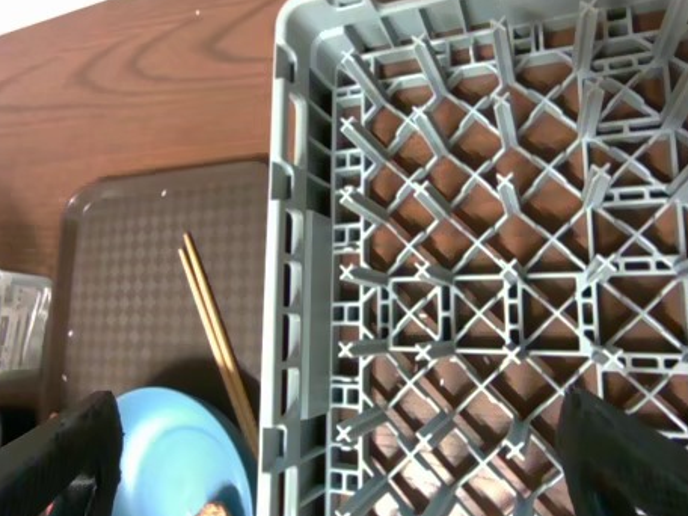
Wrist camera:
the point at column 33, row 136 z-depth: 24.8 in
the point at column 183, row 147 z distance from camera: 20.7 in
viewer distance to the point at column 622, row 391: 13.0 in
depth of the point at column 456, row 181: 15.7 in
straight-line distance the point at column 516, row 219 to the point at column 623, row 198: 2.9 in
